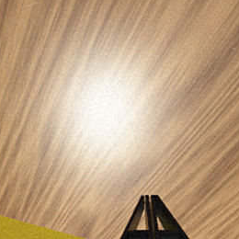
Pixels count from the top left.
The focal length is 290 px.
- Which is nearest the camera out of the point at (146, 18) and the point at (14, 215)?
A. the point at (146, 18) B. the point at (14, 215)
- A
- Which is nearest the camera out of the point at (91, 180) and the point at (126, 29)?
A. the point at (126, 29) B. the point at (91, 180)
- A
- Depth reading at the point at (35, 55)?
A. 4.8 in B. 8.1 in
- B
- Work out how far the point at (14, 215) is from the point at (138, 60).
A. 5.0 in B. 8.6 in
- B
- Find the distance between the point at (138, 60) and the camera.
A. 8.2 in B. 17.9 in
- A
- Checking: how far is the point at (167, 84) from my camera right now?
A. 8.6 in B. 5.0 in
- A
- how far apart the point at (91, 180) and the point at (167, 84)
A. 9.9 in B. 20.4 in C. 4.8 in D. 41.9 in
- C
